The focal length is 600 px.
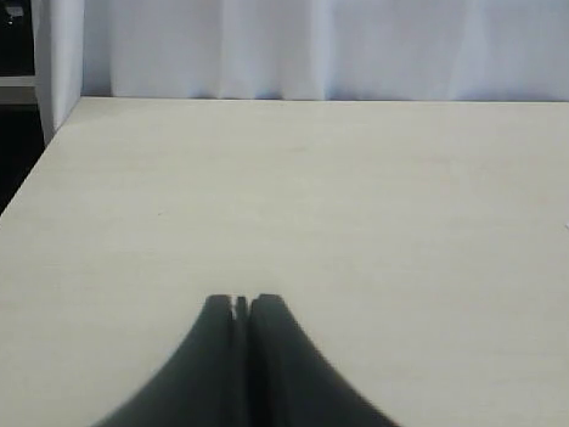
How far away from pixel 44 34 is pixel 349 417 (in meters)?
0.650

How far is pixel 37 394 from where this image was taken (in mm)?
338

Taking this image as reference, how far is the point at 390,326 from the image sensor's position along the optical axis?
383mm

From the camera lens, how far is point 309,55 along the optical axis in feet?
2.145

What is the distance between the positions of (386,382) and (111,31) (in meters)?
0.491

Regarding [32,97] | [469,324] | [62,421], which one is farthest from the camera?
[32,97]

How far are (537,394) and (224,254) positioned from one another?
22.2 cm

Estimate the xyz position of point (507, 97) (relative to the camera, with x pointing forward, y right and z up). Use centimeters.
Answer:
(68.8, 24.9, 13.0)

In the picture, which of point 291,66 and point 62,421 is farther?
point 291,66

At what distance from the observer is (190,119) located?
639mm

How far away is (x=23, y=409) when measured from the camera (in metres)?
0.329

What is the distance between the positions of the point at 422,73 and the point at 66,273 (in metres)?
0.439

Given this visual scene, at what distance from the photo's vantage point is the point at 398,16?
63.6 cm

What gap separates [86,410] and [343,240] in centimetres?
22.2

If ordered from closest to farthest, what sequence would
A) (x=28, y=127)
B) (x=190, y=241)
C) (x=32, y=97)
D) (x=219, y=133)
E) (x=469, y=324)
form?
(x=469, y=324)
(x=190, y=241)
(x=219, y=133)
(x=32, y=97)
(x=28, y=127)

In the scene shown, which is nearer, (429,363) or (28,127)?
(429,363)

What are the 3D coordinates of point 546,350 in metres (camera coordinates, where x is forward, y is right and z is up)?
(0.366, 0.154, -0.081)

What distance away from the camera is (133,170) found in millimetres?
549

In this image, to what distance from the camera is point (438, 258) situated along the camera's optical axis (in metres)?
0.443

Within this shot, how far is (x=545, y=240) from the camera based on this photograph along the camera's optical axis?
0.463m

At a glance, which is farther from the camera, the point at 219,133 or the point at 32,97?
the point at 32,97

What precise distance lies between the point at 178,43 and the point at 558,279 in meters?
0.445

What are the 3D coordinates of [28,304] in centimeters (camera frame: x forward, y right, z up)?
(40.2, -17.4, -6.2)
